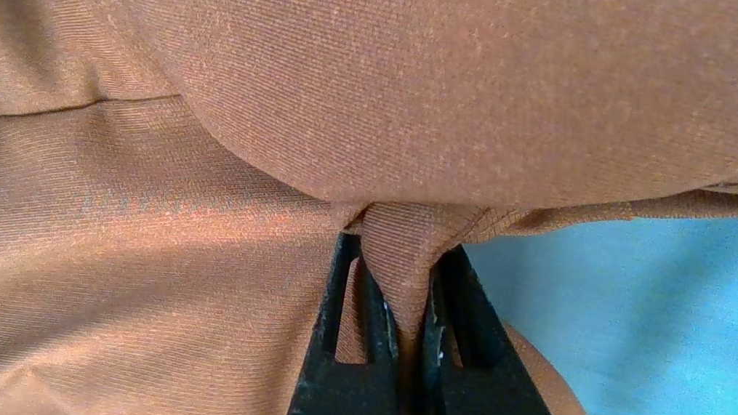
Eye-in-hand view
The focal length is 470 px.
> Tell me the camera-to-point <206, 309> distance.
about 0.144 m
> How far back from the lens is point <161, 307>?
about 0.146 m
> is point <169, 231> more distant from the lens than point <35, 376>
no
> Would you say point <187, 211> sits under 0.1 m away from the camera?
no
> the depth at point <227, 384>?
about 0.142 m
